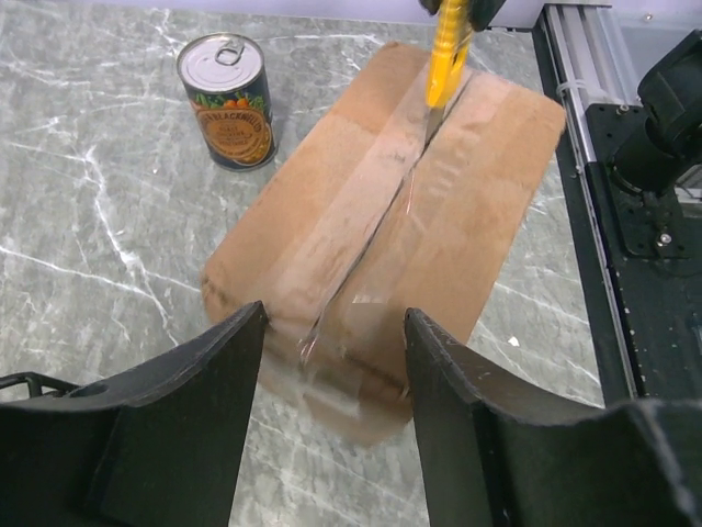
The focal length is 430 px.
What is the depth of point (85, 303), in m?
0.383
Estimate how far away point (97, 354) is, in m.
0.364
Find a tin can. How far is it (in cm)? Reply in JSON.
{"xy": [221, 65], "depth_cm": 37.2}
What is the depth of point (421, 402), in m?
0.116
